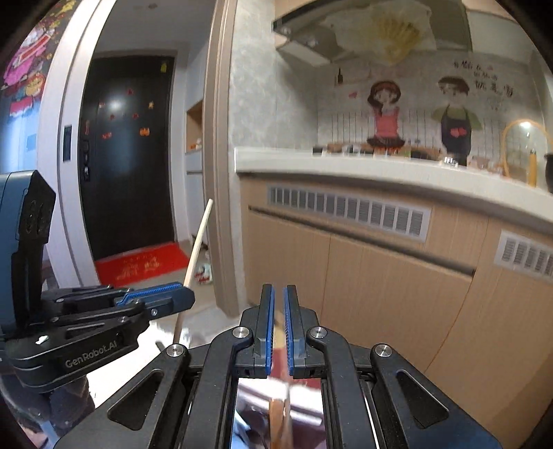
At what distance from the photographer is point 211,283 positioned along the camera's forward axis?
1.48 m

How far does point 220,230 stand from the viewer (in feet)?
3.17

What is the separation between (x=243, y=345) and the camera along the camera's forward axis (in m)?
0.07

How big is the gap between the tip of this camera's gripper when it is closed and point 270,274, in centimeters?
82.2

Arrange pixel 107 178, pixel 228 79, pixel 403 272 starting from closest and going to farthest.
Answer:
pixel 403 272 → pixel 228 79 → pixel 107 178

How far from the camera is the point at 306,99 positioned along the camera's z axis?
1.11m

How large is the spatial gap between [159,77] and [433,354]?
2.95m

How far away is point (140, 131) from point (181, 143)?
50.5cm

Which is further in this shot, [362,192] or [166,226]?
[166,226]

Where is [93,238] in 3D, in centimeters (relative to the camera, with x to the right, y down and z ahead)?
(-193.4, 4.2, 162.7)

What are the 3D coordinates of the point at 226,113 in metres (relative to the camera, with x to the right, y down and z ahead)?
(-0.224, -0.541, 0.820)

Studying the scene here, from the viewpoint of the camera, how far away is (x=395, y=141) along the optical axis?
35.20 inches

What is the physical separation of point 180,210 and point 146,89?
1449 mm

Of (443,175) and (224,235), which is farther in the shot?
(224,235)

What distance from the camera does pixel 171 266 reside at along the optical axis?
5.662 ft

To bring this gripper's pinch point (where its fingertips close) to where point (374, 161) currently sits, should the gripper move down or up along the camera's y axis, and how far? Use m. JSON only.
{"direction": "up", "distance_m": 0.214}

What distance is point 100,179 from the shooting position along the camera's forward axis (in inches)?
60.99

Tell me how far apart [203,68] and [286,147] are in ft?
4.17

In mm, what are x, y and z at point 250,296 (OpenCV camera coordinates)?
(-148, 342, 1135)

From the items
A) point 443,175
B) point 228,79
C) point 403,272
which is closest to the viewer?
point 443,175

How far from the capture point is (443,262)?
0.40 metres

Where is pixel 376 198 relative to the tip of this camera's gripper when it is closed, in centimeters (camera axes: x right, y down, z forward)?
(25.6, -12.9, 37.7)

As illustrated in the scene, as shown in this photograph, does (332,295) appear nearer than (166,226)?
Yes

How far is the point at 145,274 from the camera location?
1.56 metres

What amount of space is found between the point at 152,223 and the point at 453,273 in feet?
8.04

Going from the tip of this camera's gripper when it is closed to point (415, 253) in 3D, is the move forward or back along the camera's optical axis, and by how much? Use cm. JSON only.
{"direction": "forward", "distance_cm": 32.2}

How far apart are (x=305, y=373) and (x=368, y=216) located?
0.54 metres
